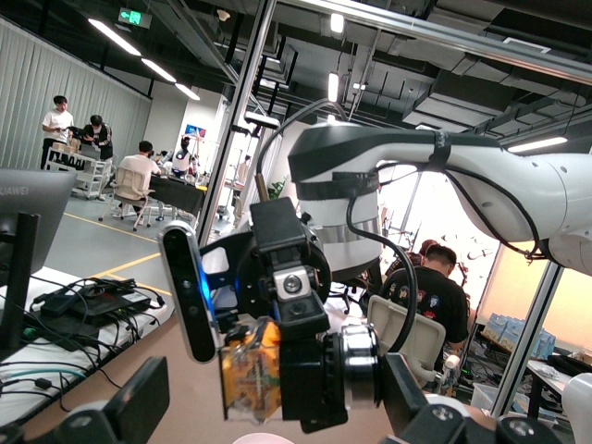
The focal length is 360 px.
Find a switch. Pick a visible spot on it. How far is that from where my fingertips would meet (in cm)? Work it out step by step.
Where the fingertips would meet: at (276, 361), depth ≈ 16.4 cm
Switch: at (252, 371), depth ≈ 16.5 cm
Ahead = object depth − fingertip depth = 16.5 − 16.4 = 0.1 cm
Right of the fingertips ≈ -1.1 cm
Down from the fingertips ≈ 0.5 cm
Total distance = √(ahead² + right² + down²) = √(0.1² + (-1.1)² + 0.5²) = 1.2 cm
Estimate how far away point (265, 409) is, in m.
0.164
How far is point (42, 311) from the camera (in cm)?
95.3
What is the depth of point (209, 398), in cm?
89.0
